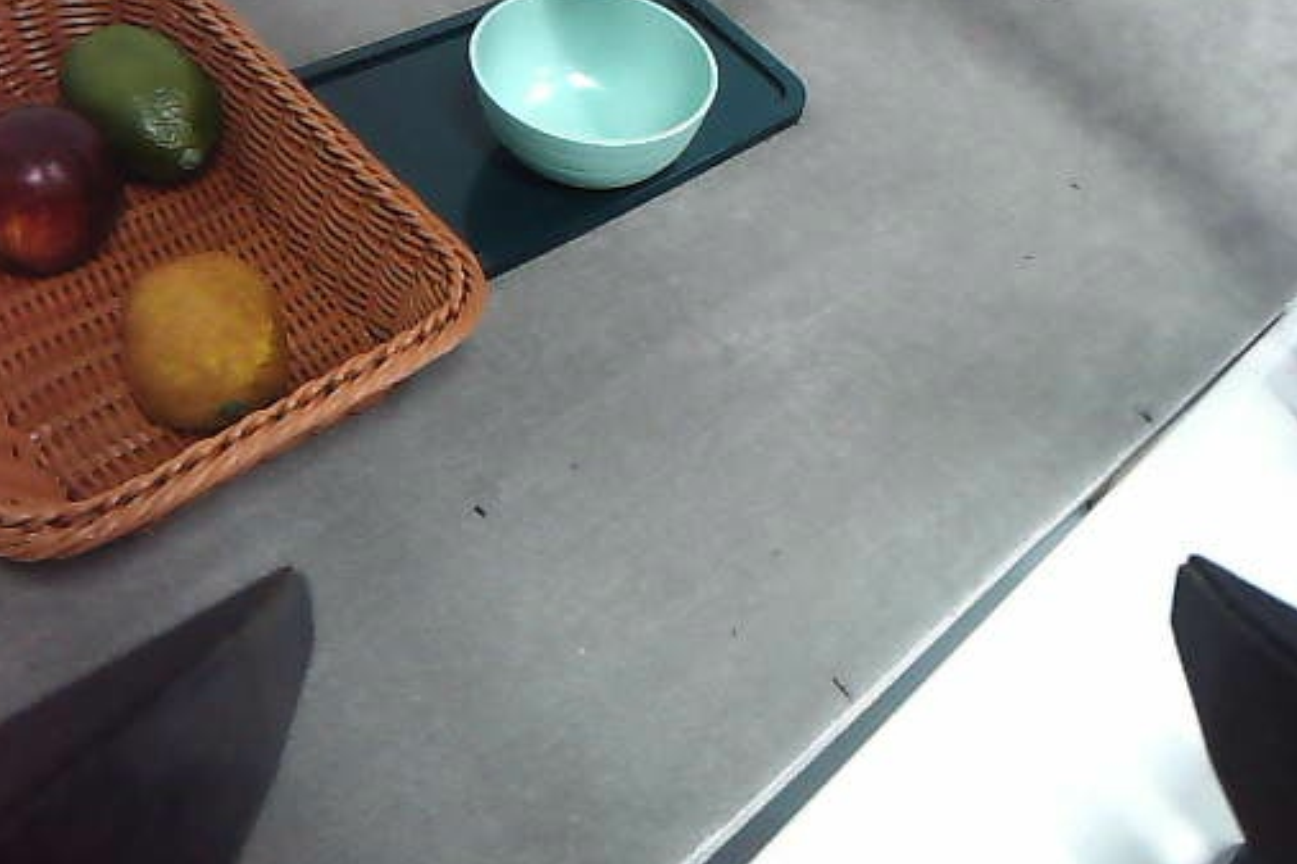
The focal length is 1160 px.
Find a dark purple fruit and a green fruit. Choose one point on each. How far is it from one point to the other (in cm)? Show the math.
Dark purple fruit: at (37, 185), depth ~ 45.0 cm
Green fruit: at (147, 103), depth ~ 49.0 cm
Gap across the image ~ 4.5 cm
Depth gap = 49.0 - 45.0 = 4.0 cm
Straight-line distance = sqrt(gap across the image**2 + depth gap**2) = sqrt(4.5**2 + 4.0**2) = 6.0 cm
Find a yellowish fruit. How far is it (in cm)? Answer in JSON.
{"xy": [203, 344], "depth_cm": 42.6}
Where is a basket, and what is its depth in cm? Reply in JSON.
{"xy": [398, 252], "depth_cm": 47.7}
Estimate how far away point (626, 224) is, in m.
0.58
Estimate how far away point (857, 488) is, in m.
0.51
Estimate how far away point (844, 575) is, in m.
0.48
